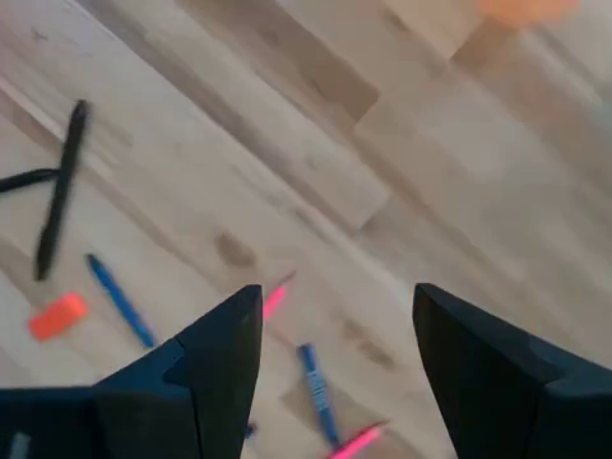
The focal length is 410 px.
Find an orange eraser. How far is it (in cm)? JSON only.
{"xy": [56, 316], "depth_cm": 32.5}
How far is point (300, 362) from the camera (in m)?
0.312
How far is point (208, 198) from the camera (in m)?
0.302
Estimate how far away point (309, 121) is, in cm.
28.5
